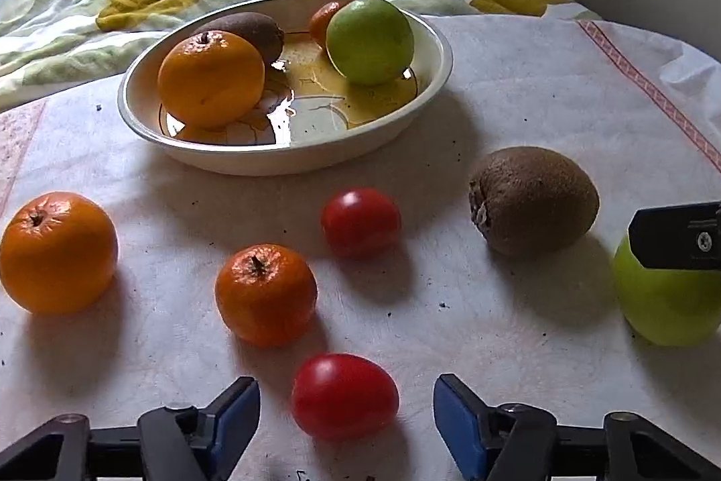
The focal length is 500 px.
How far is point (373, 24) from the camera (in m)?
0.264
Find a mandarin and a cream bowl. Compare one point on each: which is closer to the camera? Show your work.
Mandarin: at (267, 294), depth ≈ 17.6 cm
Cream bowl: at (443, 76), depth ≈ 24.8 cm
Compare the depths: 17.6 < 24.8
Answer: mandarin
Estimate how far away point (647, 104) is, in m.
0.295
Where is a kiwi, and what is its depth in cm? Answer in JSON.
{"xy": [533, 200], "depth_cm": 18.8}
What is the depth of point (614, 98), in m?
0.299
